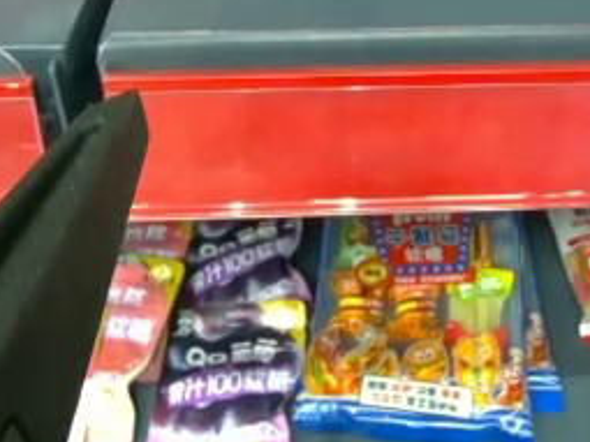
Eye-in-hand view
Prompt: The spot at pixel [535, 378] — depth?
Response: 46 cm

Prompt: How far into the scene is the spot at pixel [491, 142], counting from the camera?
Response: 17 cm

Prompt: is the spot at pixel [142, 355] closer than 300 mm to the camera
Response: no

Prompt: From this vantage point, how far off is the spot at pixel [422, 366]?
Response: 45 cm

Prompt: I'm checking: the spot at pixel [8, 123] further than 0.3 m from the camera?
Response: no

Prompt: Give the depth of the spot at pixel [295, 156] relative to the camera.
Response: 18 cm

